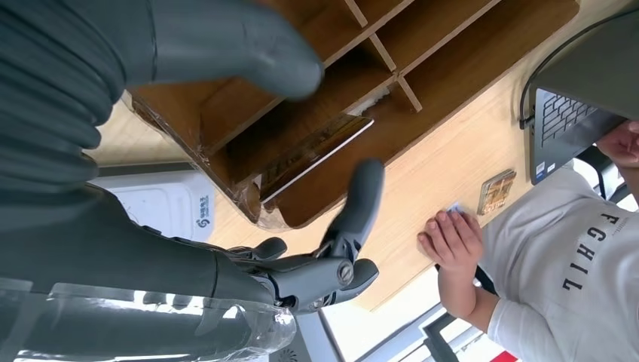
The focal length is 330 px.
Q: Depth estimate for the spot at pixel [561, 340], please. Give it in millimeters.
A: 665 mm
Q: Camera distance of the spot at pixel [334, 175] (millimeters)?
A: 192 mm
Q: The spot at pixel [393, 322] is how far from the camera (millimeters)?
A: 3002 mm
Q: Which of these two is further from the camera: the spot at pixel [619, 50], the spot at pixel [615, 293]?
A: The spot at pixel [615, 293]
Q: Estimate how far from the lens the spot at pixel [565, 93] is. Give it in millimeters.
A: 359 mm
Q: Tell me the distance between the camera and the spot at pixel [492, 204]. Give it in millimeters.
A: 570 mm
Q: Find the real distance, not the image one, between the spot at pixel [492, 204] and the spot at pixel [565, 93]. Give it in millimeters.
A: 253 mm
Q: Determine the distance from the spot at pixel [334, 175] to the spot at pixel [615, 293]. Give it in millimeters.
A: 785 mm
